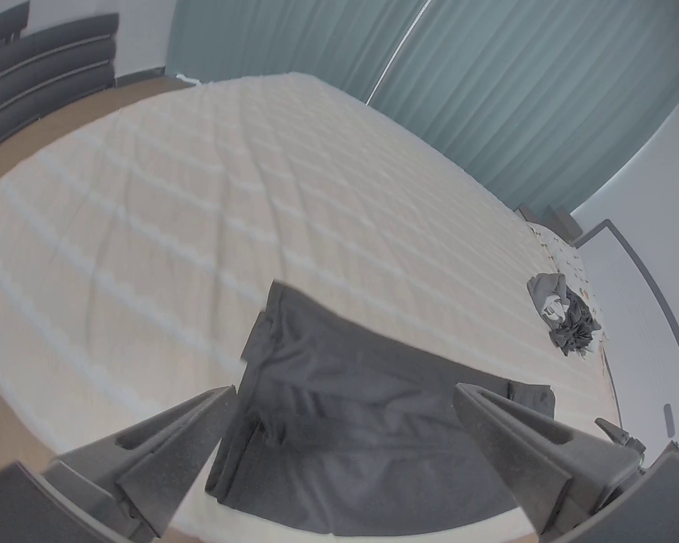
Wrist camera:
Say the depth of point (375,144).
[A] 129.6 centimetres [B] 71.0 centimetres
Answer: B
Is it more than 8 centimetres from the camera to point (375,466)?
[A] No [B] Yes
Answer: B
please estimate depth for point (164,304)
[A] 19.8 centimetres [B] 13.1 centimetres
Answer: A
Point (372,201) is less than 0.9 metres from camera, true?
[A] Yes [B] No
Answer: A
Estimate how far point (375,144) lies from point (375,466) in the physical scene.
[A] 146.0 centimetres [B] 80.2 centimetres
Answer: B
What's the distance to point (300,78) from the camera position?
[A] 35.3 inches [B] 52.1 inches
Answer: A
